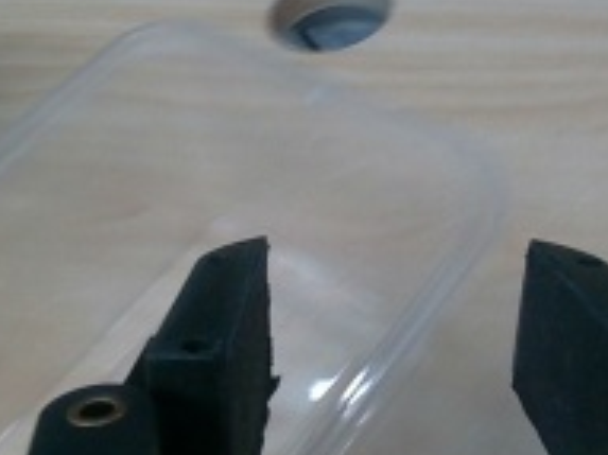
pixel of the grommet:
(x=332, y=11)
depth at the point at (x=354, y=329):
7.6 inches
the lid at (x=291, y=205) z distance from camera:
8.8 inches
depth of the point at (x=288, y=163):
9.2 inches
